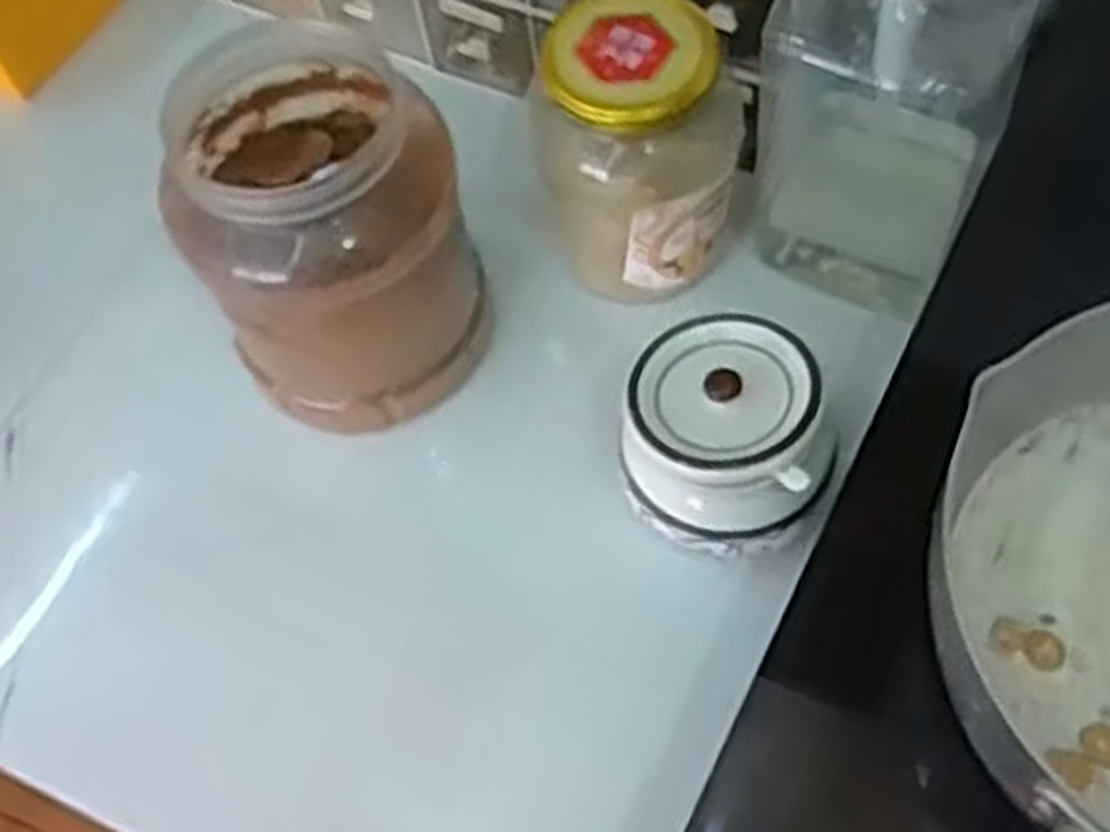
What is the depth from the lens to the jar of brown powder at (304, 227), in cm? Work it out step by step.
Edges: (324, 22), (324, 430)
Actual span parallel to the image plane: about 19.9 cm
Span in the image = 430 - 22 = 408 px
Focal length: about 1290 px
Distance from the camera = focal length * actual span / span in the image = 1290 * 19.9 / 408 = 62.9 cm
